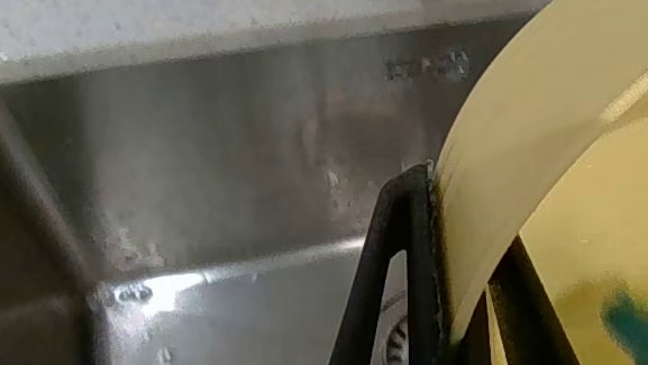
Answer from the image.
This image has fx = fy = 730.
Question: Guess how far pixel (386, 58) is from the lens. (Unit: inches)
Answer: approximately 17.2 in

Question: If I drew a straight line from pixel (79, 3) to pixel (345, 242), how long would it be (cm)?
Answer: approximately 25.1 cm

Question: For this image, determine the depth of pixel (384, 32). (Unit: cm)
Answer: approximately 42.3 cm

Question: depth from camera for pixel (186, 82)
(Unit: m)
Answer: approximately 0.419 m

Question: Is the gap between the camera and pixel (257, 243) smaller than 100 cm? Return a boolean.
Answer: true

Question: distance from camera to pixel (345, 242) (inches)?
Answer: approximately 22.0 in

